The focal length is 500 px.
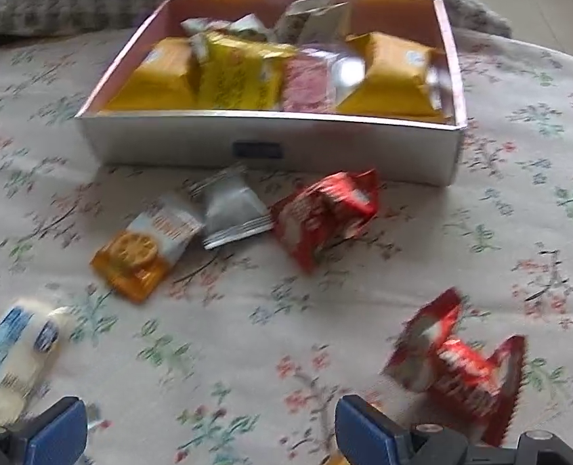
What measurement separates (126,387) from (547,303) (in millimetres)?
237

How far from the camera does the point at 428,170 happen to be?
0.307 m

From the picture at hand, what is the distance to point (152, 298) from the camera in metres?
0.279

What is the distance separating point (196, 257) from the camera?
0.971 feet

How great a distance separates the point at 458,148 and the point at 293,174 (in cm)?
10.8

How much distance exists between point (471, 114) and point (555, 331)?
186 mm

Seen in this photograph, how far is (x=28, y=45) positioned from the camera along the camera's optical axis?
0.504m

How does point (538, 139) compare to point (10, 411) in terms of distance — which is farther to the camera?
point (538, 139)

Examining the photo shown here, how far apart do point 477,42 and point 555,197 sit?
193mm

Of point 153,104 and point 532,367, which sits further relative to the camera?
point 153,104

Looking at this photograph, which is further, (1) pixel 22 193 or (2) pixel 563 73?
(2) pixel 563 73

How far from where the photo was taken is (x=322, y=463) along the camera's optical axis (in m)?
0.209

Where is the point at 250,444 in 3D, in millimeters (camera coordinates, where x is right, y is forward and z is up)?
(-15, 217, -97)

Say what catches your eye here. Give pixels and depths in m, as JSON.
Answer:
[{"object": "box", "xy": [269, 142], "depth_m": 0.313}, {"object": "red packet", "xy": [459, 369], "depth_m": 0.203}]

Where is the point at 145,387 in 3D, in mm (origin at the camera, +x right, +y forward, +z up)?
(-71, 242, -79)

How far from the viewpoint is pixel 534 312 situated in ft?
0.840

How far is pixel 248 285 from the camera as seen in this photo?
0.901 ft

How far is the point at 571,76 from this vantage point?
1.345 feet
